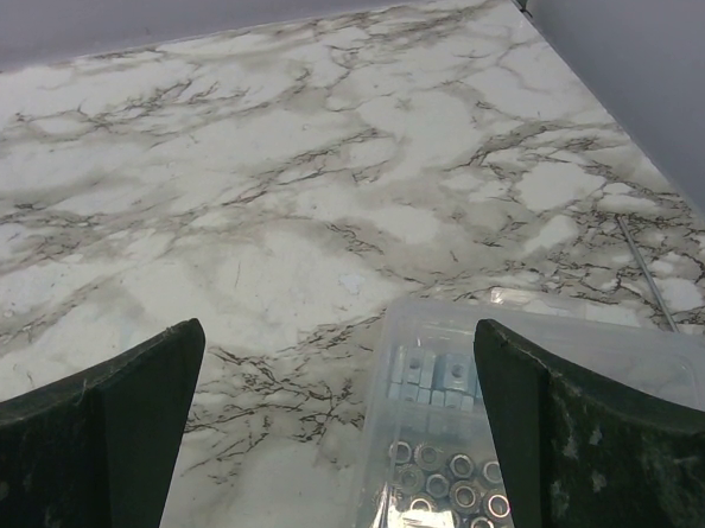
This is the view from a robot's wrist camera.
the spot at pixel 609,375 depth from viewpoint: 0.182 metres
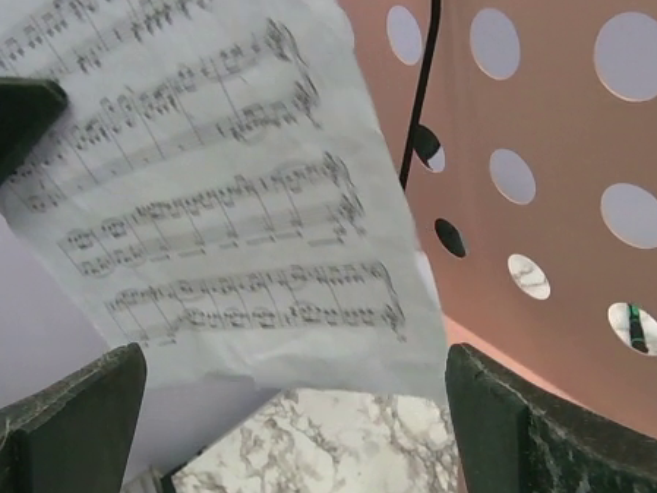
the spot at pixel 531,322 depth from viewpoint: 0.225 metres
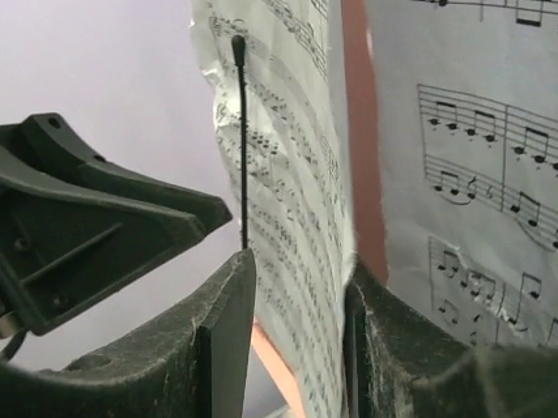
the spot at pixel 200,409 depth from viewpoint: 0.085 metres
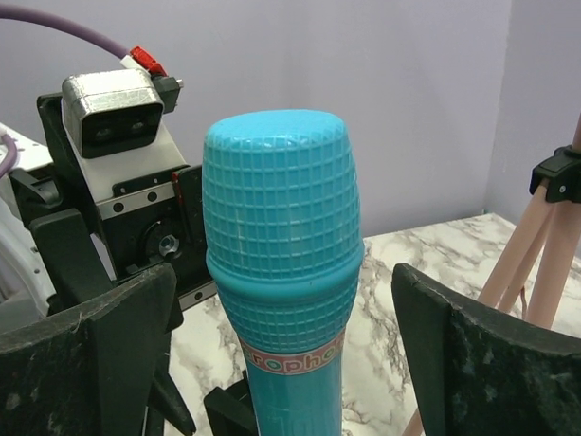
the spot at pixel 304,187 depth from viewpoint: 0.091 metres
